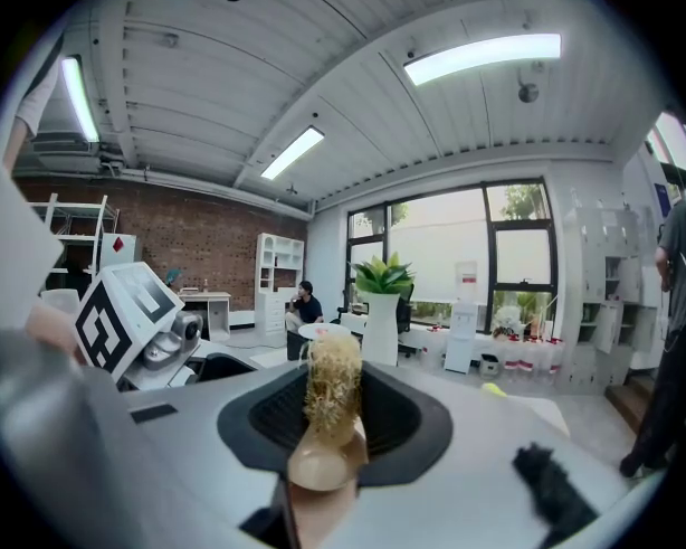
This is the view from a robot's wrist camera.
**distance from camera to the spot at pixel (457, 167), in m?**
1.89 m

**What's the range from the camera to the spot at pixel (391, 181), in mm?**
2554 mm

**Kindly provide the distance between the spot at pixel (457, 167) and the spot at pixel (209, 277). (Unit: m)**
4.37 m

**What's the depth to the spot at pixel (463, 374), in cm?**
159 cm

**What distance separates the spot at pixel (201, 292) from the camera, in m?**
2.46 m

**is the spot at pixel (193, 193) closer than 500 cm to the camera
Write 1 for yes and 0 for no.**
1

